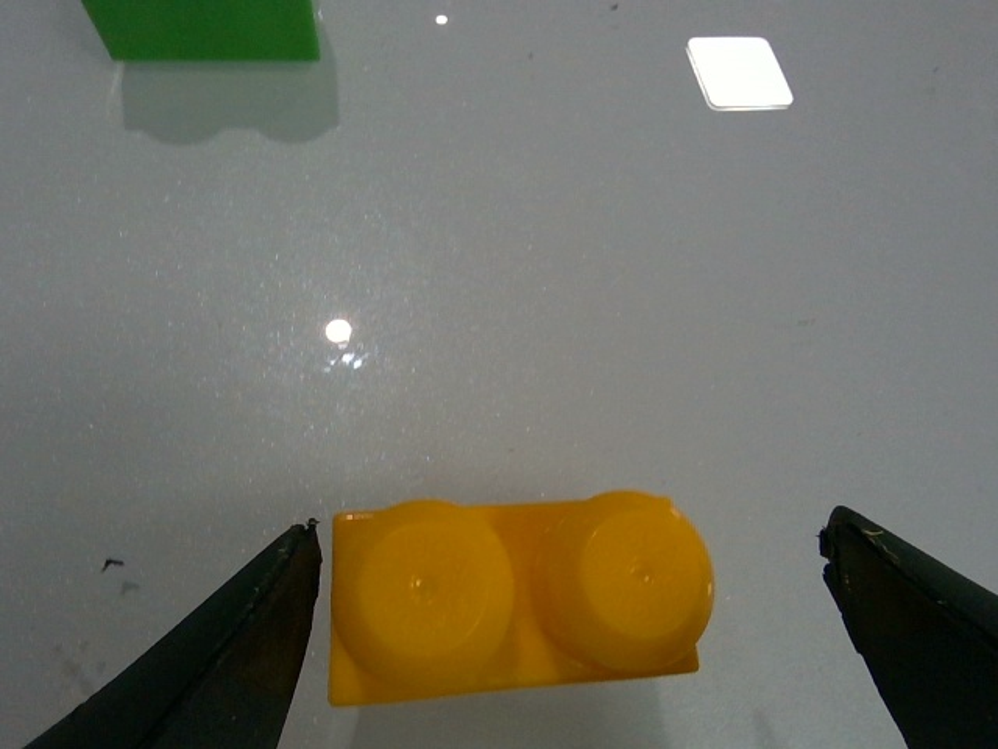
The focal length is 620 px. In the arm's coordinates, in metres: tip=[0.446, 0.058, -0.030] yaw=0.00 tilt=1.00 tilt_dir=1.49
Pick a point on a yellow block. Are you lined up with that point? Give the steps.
Yellow block: pixel (521, 598)
Spot straight below the gripper: (553, 514)
Error right in the picture ≈ -0.005 m
Error up in the picture ≈ -0.013 m
Picture right, in the arm's axes = (cos(yaw), sin(yaw)) = (cos(0.00), sin(0.00)) = (1.000, 0.000)
Picture up, in the arm's axes = (-sin(yaw), cos(yaw)) = (0.000, 1.000)
Move = error right × picture right + error up × picture up = -0.005 × (1.000, 0.000) + (-0.013) × (0.000, 1.000) = (-0.005, -0.013) m
New position = tip + move = (0.446, 0.058) + (-0.005, -0.013) = (0.441, 0.045) m
Length of the move = √((-0.005)² + (-0.013)²) = 0.014 m
Lined up (within 0.02 m)? 0.014 < 0.02, so yes
